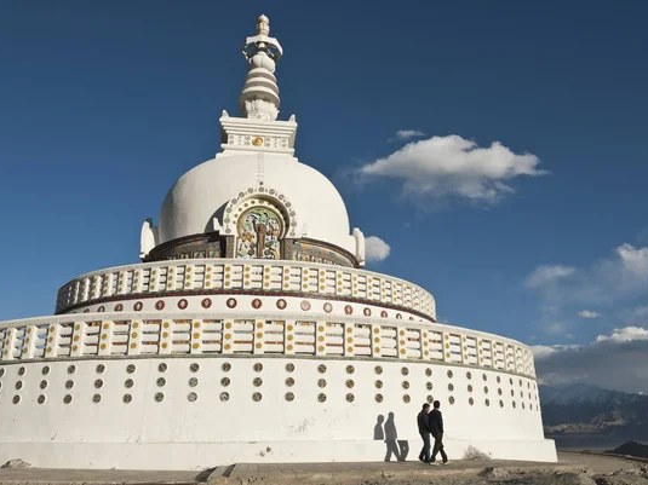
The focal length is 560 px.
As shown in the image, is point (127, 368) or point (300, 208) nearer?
point (127, 368)

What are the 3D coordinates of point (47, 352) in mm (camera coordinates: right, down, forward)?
(-6016, 2401, 12108)

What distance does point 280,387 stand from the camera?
11459 millimetres

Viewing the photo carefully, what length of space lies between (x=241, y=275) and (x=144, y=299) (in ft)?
9.57

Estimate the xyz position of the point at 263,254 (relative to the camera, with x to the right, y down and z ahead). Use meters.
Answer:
(-1.99, 0.40, 18.32)

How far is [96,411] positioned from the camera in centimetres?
1121

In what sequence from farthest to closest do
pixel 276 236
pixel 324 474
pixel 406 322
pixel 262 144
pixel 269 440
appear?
pixel 262 144
pixel 276 236
pixel 406 322
pixel 269 440
pixel 324 474

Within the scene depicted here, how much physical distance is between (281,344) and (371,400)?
223 cm

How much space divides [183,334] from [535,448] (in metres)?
8.70

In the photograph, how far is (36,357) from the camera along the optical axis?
1211 cm

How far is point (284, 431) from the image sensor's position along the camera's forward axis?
11.1m

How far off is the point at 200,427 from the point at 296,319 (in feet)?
9.56

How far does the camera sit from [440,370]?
42.0 ft

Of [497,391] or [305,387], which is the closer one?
[305,387]

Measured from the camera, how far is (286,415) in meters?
11.2

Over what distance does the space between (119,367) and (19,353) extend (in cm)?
263

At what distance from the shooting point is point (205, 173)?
20527mm

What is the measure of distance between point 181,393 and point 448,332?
6.30 m

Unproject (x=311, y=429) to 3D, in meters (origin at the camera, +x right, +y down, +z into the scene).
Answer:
(-0.24, 3.76, 11.21)

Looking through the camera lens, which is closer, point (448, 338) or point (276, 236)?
point (448, 338)

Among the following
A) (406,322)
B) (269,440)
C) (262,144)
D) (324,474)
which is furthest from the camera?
(262,144)

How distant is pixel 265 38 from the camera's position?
28.3 meters

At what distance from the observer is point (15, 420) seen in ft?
37.7
